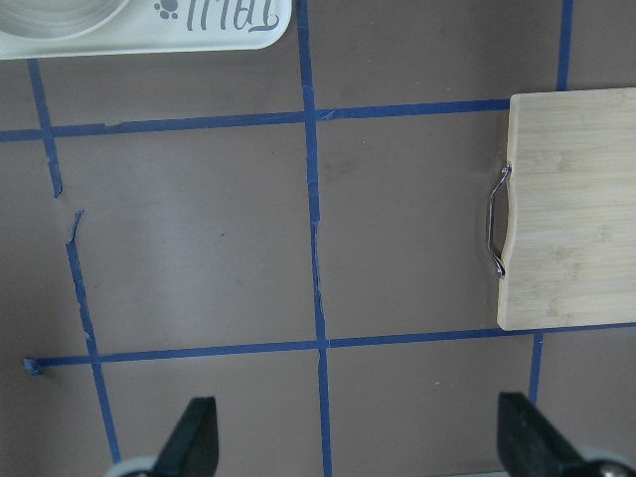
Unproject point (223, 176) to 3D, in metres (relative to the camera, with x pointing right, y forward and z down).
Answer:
(-0.093, 0.445, -0.060)

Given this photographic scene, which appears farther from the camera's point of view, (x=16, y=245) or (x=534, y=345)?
(x=534, y=345)

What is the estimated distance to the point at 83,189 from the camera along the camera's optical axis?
0.442m

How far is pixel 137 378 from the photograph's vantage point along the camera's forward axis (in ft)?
1.653

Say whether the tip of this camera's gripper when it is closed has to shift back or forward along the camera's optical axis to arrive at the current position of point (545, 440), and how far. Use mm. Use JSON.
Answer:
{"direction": "back", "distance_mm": 45}

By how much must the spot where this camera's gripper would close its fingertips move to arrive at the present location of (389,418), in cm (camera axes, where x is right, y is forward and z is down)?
(6.7, 37.0, 14.9)

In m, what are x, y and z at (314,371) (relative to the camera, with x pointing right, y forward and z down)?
(-0.006, 0.509, 0.146)

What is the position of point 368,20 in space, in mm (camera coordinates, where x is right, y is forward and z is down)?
(43, 411, -194)

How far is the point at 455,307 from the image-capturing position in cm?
49.2

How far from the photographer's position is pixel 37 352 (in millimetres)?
490

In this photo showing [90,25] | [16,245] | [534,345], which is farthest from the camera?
[534,345]

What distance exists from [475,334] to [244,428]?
0.279 meters

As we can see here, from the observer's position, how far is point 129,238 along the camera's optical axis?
458 millimetres

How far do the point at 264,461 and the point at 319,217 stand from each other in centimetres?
30.1

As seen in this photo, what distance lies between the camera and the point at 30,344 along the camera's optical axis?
487 millimetres

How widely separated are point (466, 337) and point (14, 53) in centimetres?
51.7

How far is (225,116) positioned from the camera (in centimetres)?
43.0

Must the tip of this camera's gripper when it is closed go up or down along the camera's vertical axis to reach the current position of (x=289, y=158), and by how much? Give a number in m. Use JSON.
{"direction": "up", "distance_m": 0.134}

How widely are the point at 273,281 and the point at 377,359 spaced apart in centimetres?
14.4

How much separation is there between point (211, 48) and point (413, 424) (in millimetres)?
451

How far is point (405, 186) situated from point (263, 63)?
0.579 ft

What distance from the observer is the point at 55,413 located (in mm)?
514

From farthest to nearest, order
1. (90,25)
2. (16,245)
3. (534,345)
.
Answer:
(534,345)
(16,245)
(90,25)

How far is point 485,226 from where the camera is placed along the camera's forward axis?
1.532ft

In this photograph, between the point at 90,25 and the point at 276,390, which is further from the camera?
the point at 276,390

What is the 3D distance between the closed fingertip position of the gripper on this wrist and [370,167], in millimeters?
316

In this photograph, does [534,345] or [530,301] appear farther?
[534,345]
